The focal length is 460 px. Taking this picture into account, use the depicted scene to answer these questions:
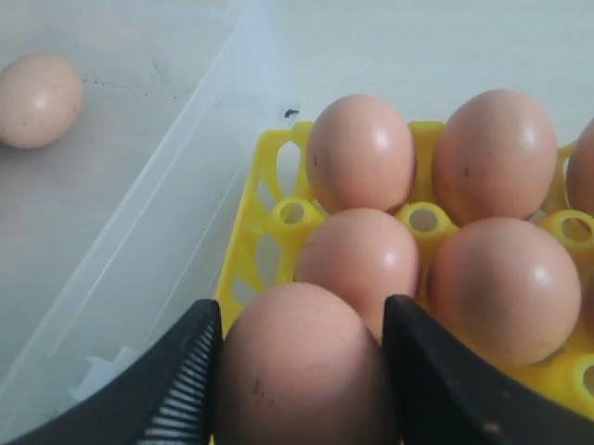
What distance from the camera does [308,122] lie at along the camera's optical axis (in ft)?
0.629

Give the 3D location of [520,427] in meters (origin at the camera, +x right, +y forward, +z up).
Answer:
(0.031, 0.063, -0.030)

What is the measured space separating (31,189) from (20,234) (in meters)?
0.029

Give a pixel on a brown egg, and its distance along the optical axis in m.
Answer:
[297,372], 0.092 m

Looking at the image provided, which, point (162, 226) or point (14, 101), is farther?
point (14, 101)

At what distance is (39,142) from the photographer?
0.244m

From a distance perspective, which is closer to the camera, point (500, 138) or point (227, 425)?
point (227, 425)

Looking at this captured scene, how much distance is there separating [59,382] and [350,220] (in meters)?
0.108

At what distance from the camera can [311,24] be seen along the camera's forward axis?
0.301 metres

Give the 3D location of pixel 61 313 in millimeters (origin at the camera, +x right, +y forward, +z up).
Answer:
(-73, 144, -34)

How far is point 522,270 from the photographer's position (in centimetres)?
12.4

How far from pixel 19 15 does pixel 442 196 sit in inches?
14.11

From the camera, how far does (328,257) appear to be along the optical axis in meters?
0.136

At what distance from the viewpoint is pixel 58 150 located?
273 mm

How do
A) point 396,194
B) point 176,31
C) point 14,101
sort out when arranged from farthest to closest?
1. point 176,31
2. point 14,101
3. point 396,194

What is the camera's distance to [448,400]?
2.95 inches

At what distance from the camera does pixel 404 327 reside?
0.326 feet

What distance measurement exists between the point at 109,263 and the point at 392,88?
181mm
